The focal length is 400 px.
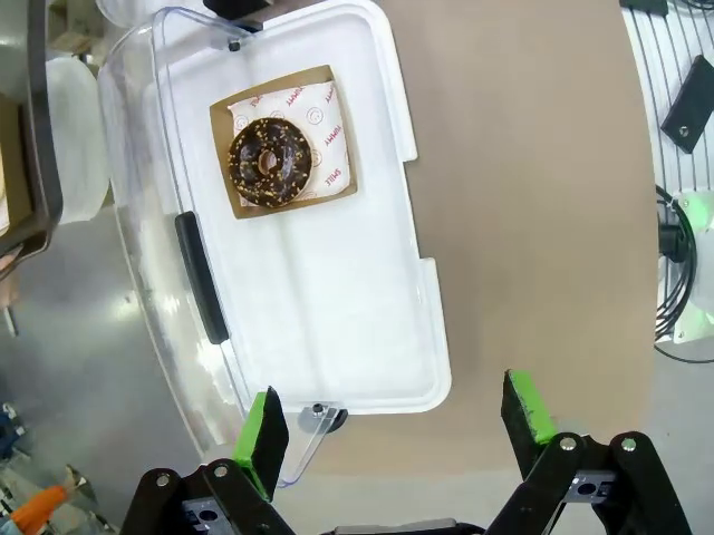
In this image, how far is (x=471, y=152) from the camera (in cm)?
38.0

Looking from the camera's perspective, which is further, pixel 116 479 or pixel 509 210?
pixel 116 479

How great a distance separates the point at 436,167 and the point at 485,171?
0.050 m

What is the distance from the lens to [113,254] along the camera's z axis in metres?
1.646

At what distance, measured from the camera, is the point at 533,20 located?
32.4cm

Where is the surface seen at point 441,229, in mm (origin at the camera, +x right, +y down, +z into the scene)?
(88, -45, 410)

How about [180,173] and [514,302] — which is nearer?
[514,302]

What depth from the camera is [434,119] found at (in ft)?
1.244

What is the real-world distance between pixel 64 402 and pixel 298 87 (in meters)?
2.858

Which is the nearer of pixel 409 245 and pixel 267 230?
pixel 409 245

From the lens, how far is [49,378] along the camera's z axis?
2.134 metres

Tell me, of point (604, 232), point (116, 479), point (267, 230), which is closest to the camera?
point (604, 232)

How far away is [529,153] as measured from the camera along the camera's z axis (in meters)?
0.367

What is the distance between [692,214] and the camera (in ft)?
1.424

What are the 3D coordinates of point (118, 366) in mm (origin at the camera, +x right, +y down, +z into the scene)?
(-1262, 497, 1852)

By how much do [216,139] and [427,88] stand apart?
0.748 ft

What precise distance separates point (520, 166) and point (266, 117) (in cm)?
26.4

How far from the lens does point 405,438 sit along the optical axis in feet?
1.632

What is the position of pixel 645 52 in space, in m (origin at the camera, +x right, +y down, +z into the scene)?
(0.413, -0.314, 0.407)

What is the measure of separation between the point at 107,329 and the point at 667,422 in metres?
2.511

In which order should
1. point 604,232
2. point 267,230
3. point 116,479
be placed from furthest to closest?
point 116,479
point 267,230
point 604,232

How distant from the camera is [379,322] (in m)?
0.447

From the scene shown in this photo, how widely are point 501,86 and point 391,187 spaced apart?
0.507ft
